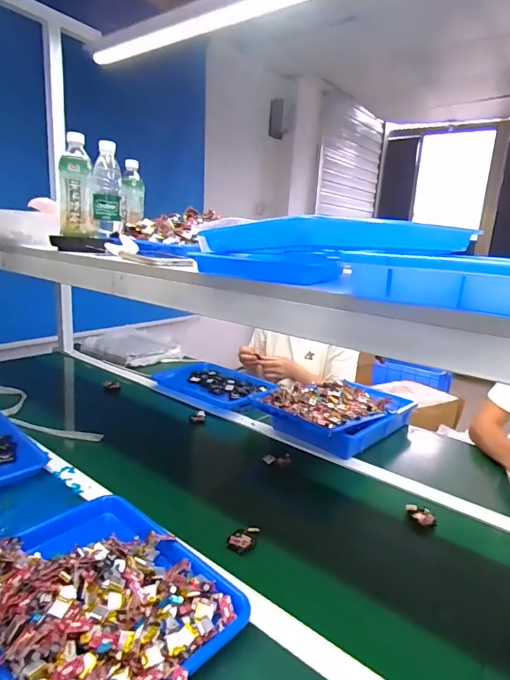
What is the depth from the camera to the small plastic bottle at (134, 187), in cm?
110.9
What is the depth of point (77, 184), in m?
0.83
